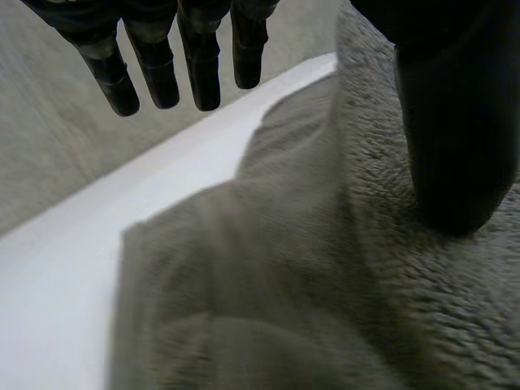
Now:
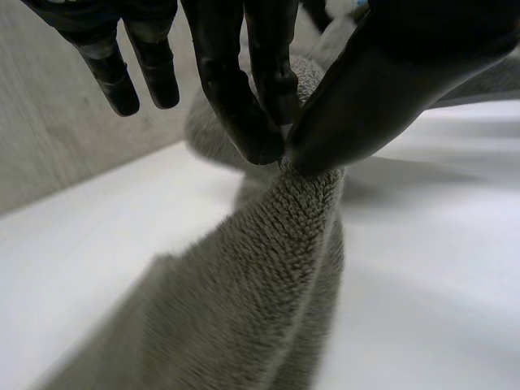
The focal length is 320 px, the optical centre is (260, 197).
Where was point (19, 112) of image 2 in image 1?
[24, 95]
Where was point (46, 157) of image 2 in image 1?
[64, 146]
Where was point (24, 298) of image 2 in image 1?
[48, 320]
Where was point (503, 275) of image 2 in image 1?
out of view
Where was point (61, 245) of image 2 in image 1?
[91, 244]
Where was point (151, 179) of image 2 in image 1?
[188, 155]
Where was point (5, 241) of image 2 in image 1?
[27, 249]
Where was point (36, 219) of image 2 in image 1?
[61, 219]
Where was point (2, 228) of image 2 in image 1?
[25, 235]
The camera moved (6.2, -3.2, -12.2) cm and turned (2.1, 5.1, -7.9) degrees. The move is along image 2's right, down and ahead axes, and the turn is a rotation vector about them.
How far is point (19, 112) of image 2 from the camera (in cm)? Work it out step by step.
Same point in image 1: (24, 95)
Lens distortion: small
Corrected for the turn = (24, 95) rotated by (-2.1, -5.1, 7.9) degrees = (-2, 66)
Shift in y = 66 - 112 = -46 px
Pixels from centre = 66 - 197 = -131 px
Depth = (focal length × move down - pixels from centre × move ahead) / shift = (320 × (-3.2) - (-131) × (-12.2)) / (-46) = (-1024 - 1598.2) / (-46) = -2622.2 / (-46) = 57.0 cm
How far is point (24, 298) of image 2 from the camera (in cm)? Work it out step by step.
Same point in image 1: (48, 320)
Lens distortion: small
Corrected for the turn = (48, 320) rotated by (-2.1, -5.1, 7.9) degrees = (-17, 308)
Shift in x = -17 - 24 = -41 px
Pixels from centre = -17 - 260 = -277 px
Depth = (focal length × move right - pixels from centre × move ahead) / shift = (320 × 6.2 - (-277) × (-12.2)) / (-41) = (1984 - 3379.4) / (-41) = -1395.4 / (-41) = 34.0 cm
